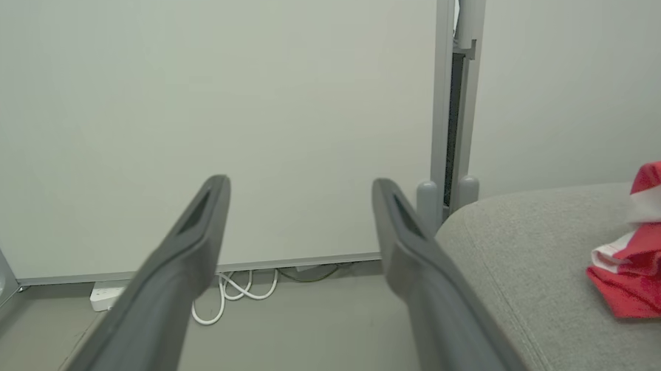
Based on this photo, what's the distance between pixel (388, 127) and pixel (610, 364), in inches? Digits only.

19.2

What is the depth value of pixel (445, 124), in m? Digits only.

0.680

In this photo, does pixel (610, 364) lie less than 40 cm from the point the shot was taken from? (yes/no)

yes

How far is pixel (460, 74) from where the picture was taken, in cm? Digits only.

64.7

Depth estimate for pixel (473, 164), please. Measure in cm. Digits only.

73.0

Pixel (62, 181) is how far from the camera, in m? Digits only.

0.677

